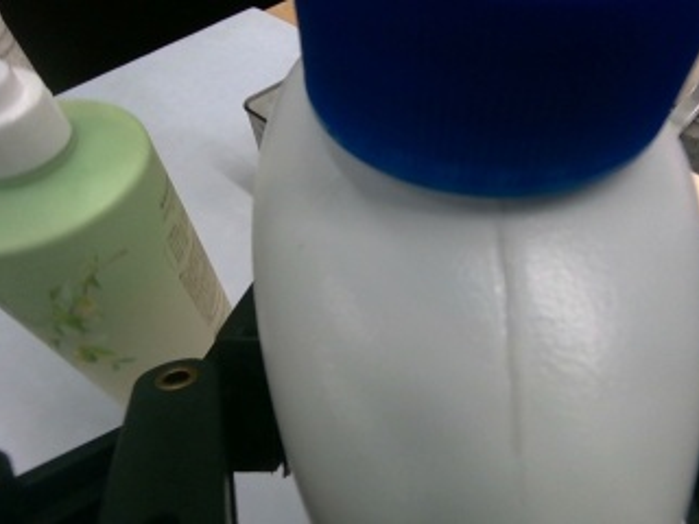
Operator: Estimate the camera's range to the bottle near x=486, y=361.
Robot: Measured from the camera, the bottle near x=486, y=361 is 5.9cm away.
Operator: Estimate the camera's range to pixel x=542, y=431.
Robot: Measured from the camera, pixel x=542, y=431 is 5.6cm away.
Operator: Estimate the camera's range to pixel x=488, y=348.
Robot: Measured from the camera, pixel x=488, y=348 is 5.9cm away.
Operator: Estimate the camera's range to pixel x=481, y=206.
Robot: Measured from the camera, pixel x=481, y=206 is 6.7cm away.
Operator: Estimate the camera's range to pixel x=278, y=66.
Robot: Measured from the camera, pixel x=278, y=66 is 53.9cm away.
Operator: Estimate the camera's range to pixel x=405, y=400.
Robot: Measured from the camera, pixel x=405, y=400 is 6.0cm away.
